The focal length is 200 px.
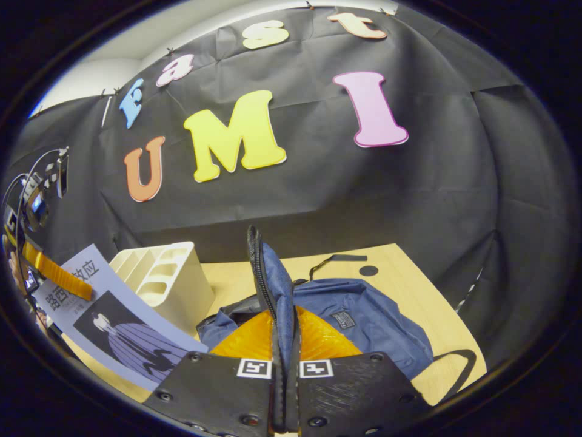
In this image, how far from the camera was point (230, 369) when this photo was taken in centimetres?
5.5

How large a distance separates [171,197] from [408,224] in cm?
88.5

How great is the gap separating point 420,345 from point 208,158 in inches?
32.48

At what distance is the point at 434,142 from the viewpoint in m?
0.454

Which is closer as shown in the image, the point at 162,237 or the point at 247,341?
the point at 247,341

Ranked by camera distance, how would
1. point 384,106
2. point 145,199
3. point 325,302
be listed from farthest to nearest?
point 145,199 > point 384,106 > point 325,302

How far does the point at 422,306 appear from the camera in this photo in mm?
335

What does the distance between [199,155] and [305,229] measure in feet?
1.603

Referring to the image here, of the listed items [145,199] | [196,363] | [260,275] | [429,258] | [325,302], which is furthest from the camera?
[145,199]

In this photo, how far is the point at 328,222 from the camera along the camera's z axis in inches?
24.30

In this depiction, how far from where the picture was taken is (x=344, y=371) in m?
0.054

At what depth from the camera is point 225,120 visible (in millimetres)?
595

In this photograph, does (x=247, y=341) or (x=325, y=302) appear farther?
(x=325, y=302)

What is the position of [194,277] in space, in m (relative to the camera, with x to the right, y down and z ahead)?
(-0.230, 0.155, 0.415)

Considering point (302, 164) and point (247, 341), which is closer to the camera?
point (247, 341)

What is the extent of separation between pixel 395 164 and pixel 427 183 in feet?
0.411

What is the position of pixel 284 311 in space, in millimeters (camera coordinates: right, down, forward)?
(-4, 67, 116)

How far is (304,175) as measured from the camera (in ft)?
1.916

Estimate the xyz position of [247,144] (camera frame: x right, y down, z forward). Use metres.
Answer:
(-0.137, -0.276, 0.604)

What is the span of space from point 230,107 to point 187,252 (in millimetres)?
558

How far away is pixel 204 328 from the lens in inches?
13.05

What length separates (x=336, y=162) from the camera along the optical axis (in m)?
0.549

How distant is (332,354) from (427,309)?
0.402m
